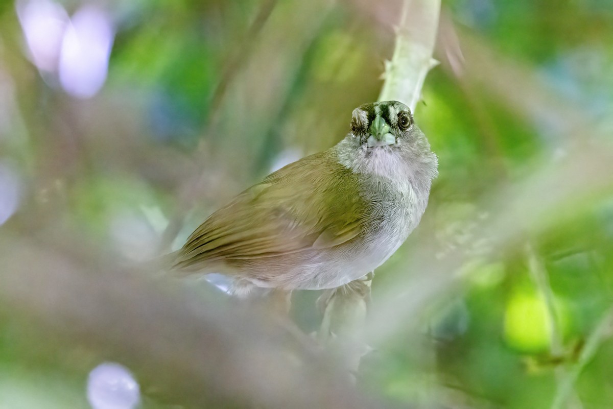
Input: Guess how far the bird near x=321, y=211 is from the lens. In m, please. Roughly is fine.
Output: It's about 0.26 metres away.
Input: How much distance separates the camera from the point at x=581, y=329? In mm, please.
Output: Maybe 297 millimetres.
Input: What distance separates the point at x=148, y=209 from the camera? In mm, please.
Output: Maybe 277 millimetres.
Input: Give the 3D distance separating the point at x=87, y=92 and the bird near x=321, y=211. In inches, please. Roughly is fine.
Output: Approximately 4 inches.
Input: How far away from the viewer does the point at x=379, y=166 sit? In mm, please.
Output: I'd say 264 millimetres.
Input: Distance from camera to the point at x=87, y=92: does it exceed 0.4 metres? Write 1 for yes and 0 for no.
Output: 0
